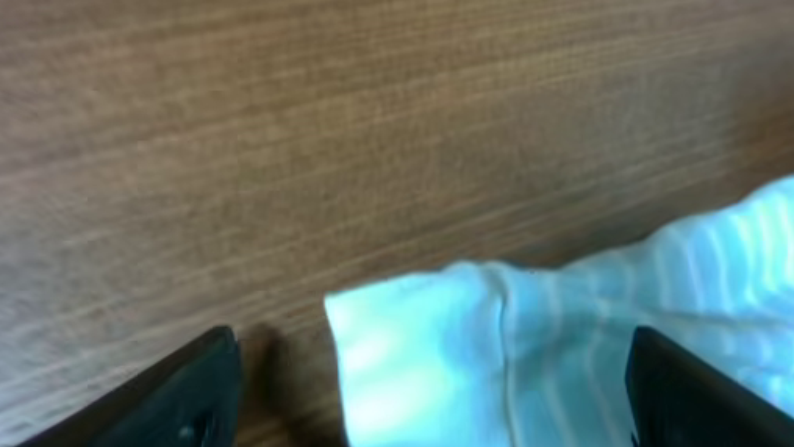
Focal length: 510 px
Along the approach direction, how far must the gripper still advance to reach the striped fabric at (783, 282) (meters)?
~0.039 meters.
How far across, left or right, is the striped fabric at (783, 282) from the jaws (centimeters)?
9.4 centimeters right.
